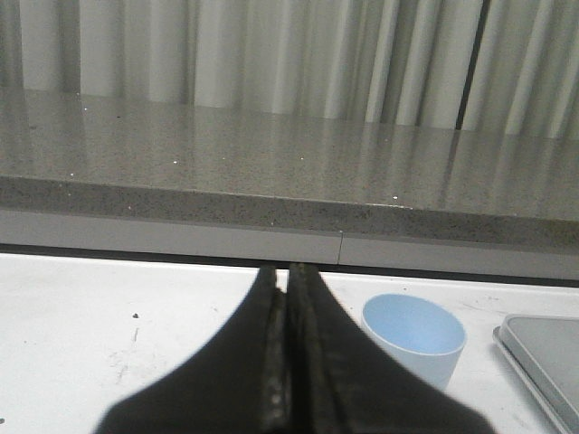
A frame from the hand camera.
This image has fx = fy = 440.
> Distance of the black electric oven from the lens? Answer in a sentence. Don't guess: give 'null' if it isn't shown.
null
> Which one's nearer, the spot at pixel [172, 99] or the cup? Answer in a sentence. Don't guess: give 'null' if it isn't shown.
In the comparison between the spot at pixel [172, 99] and the cup, the closer to the camera is the cup.
> please estimate depth for the spot at pixel [470, 111]
Answer in a sentence.
Looking through the camera, the spot at pixel [470, 111] is about 115.6cm away.
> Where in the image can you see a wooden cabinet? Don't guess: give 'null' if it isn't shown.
null
> Give the depth of the spot at pixel [406, 70] relative to the camera. Answer in a sentence.
The image puts the spot at pixel [406, 70] at a depth of 111.8cm.
